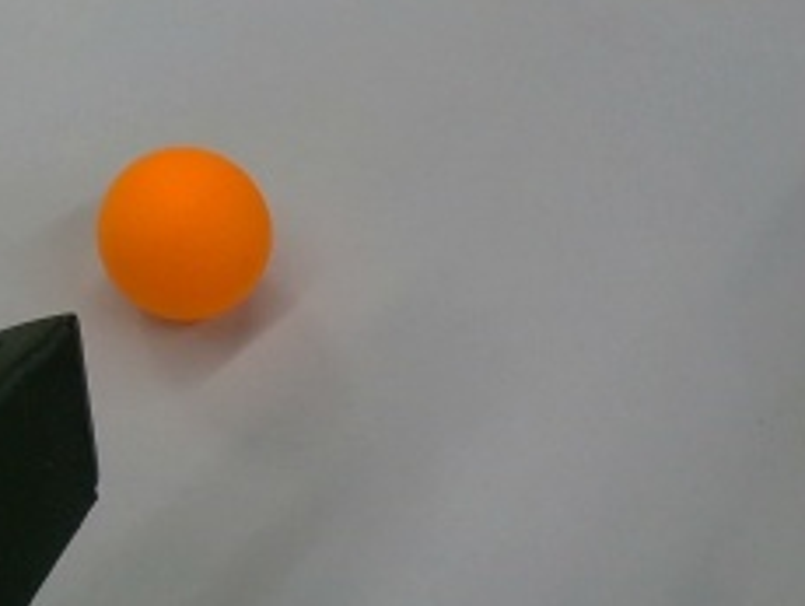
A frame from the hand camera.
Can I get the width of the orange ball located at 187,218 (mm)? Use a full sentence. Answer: Width-wise, the orange ball located at 187,218 comes in at 38 mm.
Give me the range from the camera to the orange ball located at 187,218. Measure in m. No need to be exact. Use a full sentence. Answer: Along the camera's viewing axis, the orange ball located at 187,218 is 0.17 m out.
